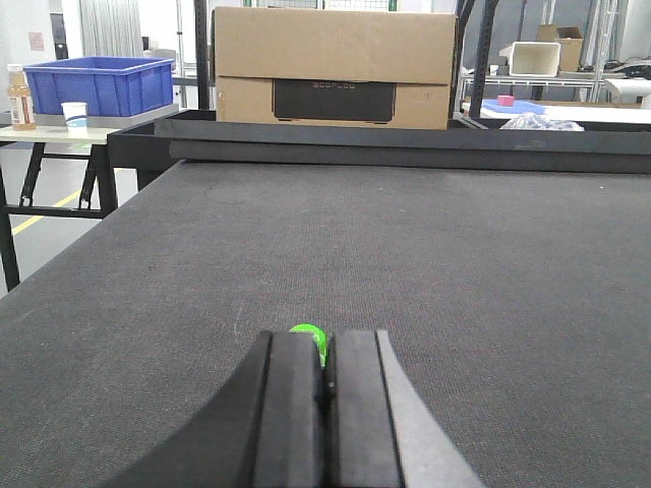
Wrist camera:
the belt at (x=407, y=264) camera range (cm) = 55.2
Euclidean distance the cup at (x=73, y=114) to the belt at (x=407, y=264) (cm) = 116.3
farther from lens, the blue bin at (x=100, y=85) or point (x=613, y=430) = blue bin at (x=100, y=85)
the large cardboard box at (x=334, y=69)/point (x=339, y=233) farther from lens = large cardboard box at (x=334, y=69)
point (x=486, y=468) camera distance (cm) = 29.1
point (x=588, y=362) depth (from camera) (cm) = 39.0
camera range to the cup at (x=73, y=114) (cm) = 137.3
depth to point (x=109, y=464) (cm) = 28.8
